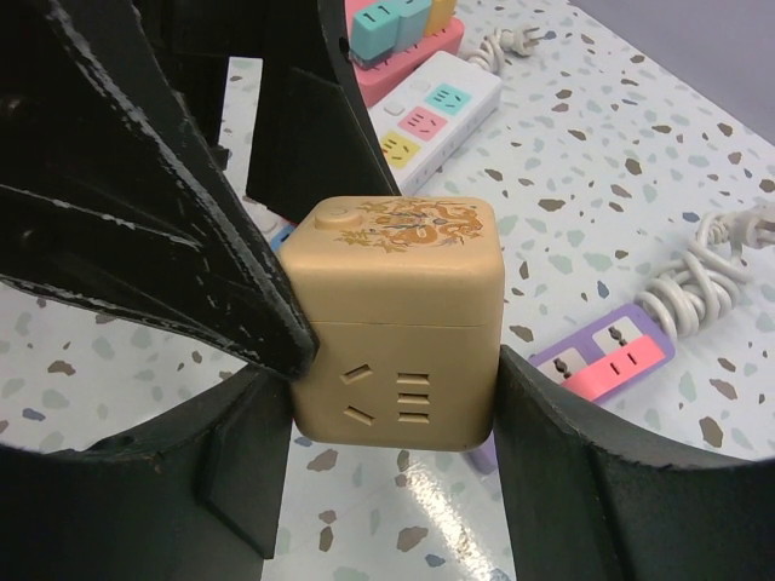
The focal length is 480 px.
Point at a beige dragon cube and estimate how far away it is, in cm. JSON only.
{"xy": [396, 277], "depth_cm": 10.5}
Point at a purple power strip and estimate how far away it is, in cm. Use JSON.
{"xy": [583, 341], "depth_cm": 32.6}
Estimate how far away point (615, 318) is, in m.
0.335
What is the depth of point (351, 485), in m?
0.303
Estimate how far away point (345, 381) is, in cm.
12.1
